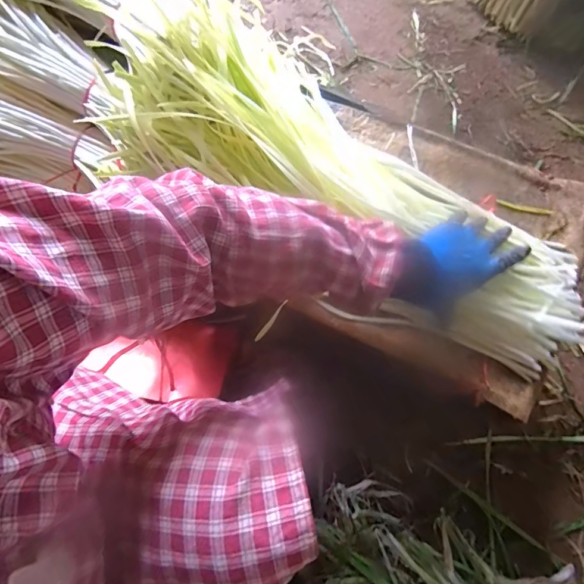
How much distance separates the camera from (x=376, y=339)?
0.498 meters

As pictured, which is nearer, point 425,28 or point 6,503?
point 6,503

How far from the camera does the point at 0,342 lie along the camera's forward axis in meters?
0.176

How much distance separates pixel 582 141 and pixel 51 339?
1158 millimetres

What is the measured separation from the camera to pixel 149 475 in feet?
0.928

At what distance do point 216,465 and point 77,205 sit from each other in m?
0.197

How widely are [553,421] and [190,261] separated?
79.4 centimetres

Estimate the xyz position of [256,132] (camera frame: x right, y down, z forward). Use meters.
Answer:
(-0.044, -0.190, 0.456)

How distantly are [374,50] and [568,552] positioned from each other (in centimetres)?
114.6

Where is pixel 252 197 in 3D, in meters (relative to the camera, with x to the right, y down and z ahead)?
(-0.035, -0.082, 0.333)

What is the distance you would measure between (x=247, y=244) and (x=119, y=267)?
0.103 m

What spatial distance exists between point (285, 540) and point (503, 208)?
50.4cm

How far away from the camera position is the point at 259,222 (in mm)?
316

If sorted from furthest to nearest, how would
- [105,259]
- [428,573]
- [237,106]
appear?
[428,573] > [237,106] > [105,259]

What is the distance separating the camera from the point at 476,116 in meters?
0.944

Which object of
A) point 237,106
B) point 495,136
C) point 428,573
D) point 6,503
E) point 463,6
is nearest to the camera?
point 6,503

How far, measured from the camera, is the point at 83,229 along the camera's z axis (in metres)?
0.233

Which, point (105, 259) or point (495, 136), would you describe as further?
point (495, 136)

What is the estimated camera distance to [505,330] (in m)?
0.456

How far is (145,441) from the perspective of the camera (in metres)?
0.320

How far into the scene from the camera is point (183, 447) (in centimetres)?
29.6

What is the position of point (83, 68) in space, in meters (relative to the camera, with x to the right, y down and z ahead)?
(-0.267, -0.285, 0.482)

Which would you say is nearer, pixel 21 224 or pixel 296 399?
pixel 21 224
